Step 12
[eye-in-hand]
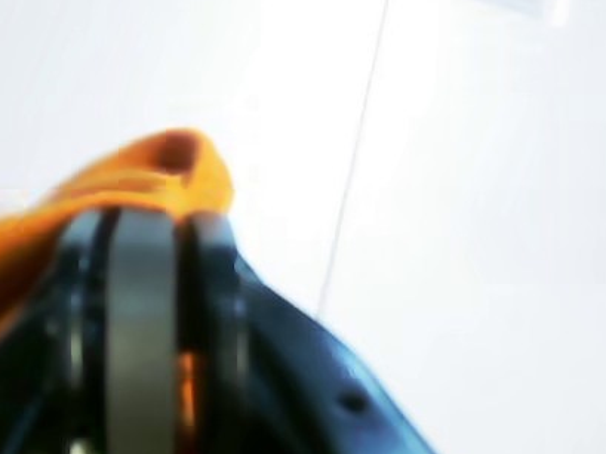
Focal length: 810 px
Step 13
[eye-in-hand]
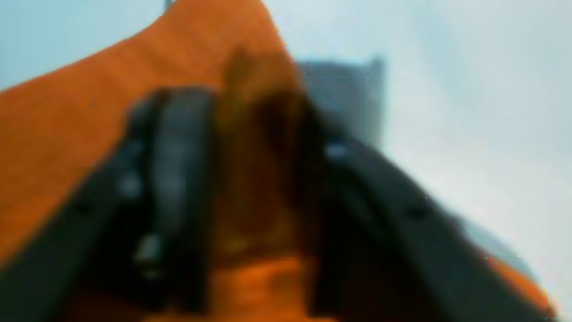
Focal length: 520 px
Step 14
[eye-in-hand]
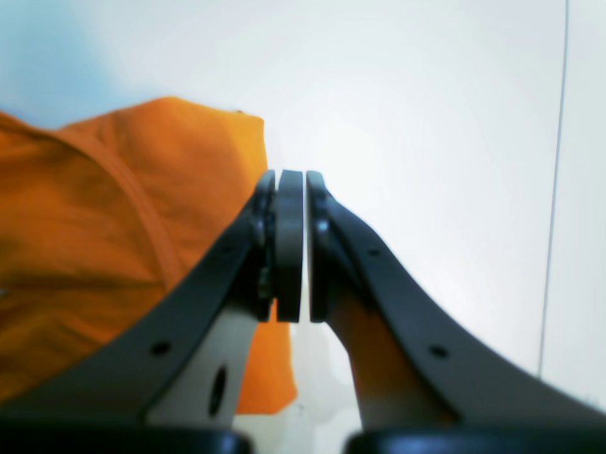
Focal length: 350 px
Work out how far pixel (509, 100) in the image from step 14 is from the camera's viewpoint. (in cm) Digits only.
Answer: 21.2
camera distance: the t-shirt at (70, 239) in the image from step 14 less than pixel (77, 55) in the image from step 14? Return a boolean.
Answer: true
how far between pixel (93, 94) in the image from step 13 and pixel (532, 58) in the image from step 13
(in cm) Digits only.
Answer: 10.3
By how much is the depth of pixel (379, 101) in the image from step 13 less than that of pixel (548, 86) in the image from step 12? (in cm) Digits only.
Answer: 41.2
